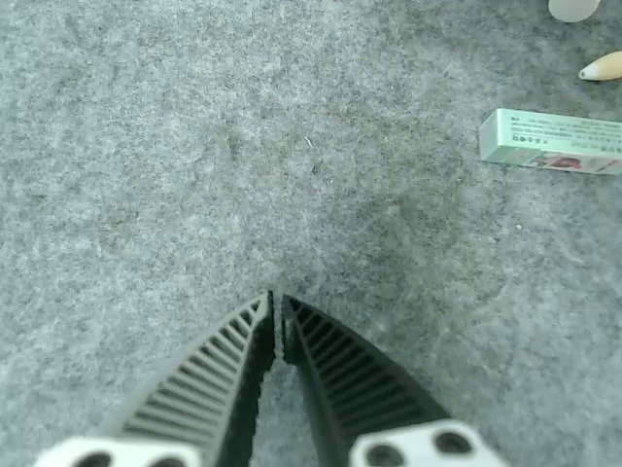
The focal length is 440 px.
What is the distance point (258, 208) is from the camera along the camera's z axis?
0.167 m

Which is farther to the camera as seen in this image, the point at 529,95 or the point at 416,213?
the point at 529,95

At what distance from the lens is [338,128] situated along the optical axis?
18.0 centimetres

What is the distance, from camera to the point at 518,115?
170mm

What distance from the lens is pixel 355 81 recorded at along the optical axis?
0.188 m

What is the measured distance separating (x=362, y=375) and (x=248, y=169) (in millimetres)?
104

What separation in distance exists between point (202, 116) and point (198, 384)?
12.0 centimetres

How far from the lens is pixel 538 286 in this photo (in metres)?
0.166

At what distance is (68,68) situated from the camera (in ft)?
0.586

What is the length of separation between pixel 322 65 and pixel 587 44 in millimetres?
126

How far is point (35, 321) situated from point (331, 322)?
0.106 metres

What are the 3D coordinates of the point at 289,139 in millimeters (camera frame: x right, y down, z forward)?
(-8, -38, 177)

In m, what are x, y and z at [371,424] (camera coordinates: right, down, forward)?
(0.011, 0.033, 0.077)

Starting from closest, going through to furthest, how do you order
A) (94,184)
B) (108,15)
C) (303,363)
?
(303,363) < (94,184) < (108,15)

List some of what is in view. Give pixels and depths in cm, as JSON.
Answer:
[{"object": "green-and-white box", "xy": [551, 143], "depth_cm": 16.7}]

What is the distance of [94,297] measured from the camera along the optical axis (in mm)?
154

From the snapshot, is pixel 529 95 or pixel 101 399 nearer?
pixel 101 399

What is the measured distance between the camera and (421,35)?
19.8 cm
